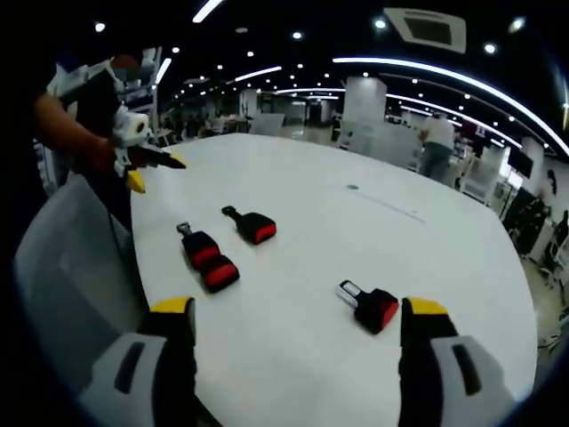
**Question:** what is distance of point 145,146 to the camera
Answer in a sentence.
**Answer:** The z-distance from the camera to point 145,146 is 28.2 centimetres.

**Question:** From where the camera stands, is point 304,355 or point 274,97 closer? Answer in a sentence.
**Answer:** Comparing point 304,355 and point 274,97, the smaller distance from the camera belongs to point 304,355.

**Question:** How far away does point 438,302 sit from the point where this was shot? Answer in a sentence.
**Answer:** From the lens, point 438,302 is about 20.9 centimetres away.

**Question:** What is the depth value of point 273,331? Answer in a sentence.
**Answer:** In camera coordinates, point 273,331 has a depth of 18.8 centimetres.

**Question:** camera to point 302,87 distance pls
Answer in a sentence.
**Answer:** The image puts point 302,87 at a depth of 482.9 centimetres.

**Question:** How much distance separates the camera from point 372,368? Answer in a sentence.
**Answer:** The estimated depth of point 372,368 from the camera is 14.2 centimetres.

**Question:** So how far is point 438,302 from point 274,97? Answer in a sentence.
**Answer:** Measured point to point, point 438,302 and point 274,97 are 640.6 centimetres apart.

